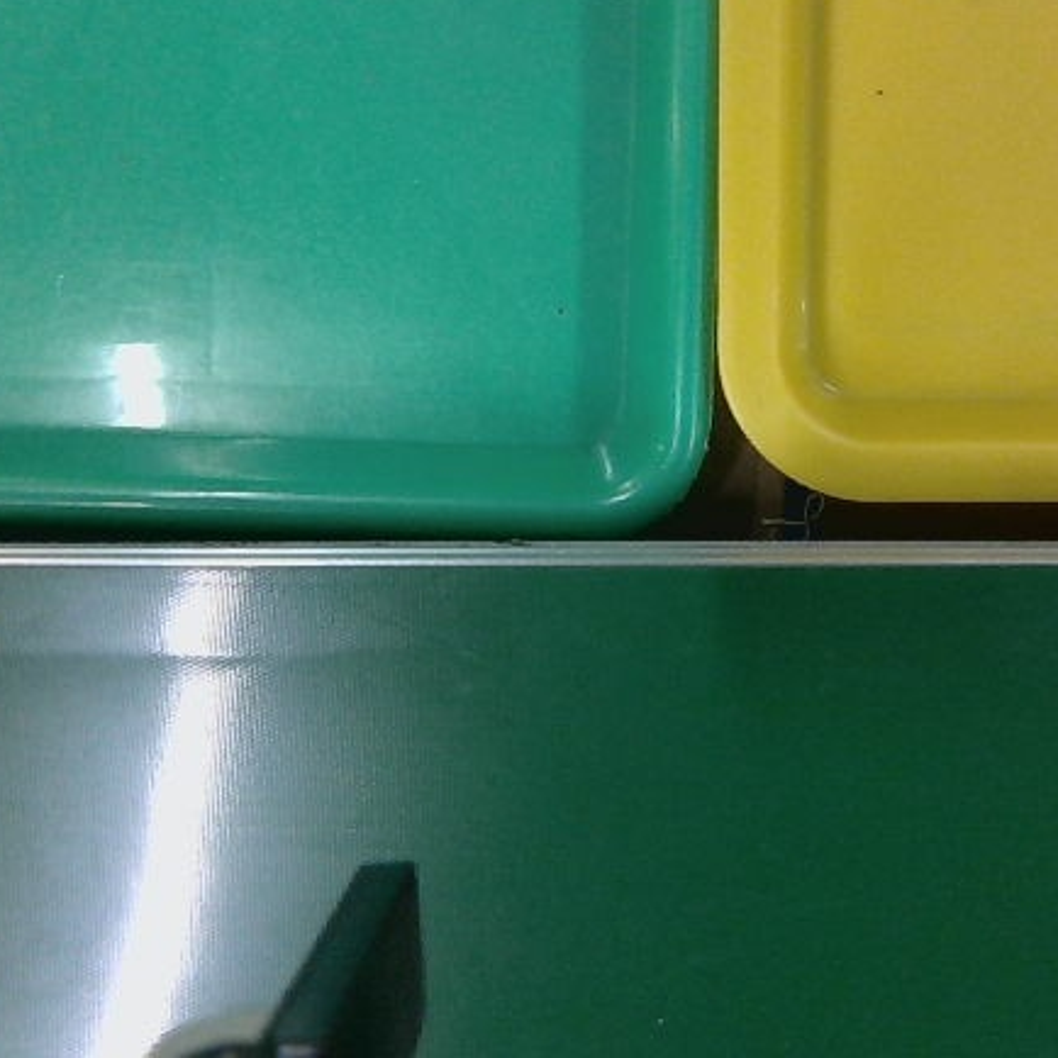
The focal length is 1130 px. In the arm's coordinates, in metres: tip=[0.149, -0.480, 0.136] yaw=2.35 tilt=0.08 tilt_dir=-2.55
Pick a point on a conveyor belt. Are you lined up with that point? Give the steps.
Conveyor belt: pixel (671, 715)
Going straight down, the gripper lands at: (727, 745)
Gap right in the picture ≈ -0.011 m
Gap up in the picture ≈ 0.007 m
Picture right, in the arm's axes = (cos(yaw), sin(yaw)) = (cos(2.35), sin(2.35)) = (-0.703, 0.711)
Picture up, in the arm's axes = (-sin(yaw), cos(yaw)) = (-0.711, -0.703)
Move = gap right * picture right + gap up * picture up = -0.011 * (-0.703, 0.711) + 0.007 * (-0.711, -0.703) = (0.003, -0.013) m
Goal = tip + move = (0.149, -0.480) + (0.003, -0.013) = (0.152, -0.493) m
Distance to move = sqrt(0.003^2 + (-0.013)^2) = 0.013 m
Lined up (within 0.02 m)? 0.013 < 0.02, so yes
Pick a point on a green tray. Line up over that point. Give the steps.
Green tray: pixel (281, 130)
Going straight down, the gripper lands at: (727, 745)
Gap right in the picture ≈ -0.106 m
Gap up in the picture ≈ 0.142 m
Picture right, in the arm's axes = (cos(yaw), sin(yaw)) = (cos(2.35), sin(2.35)) = (-0.703, 0.711)
Picture up, in the arm's axes = (-sin(yaw), cos(yaw)) = (-0.711, -0.703)
Move = gap right * picture right + gap up * picture up = -0.106 * (-0.703, 0.711) + 0.142 * (-0.711, -0.703) = (-0.026, -0.175) m
Goal = tip + move = (0.149, -0.480) + (-0.026, -0.175) = (0.123, -0.655) m
Distance to move = sqrt((-0.026)^2 + (-0.175)^2) = 0.177 m
Lined up to begin with (within 0.02 m)? 0.177 >= 0.02, so no
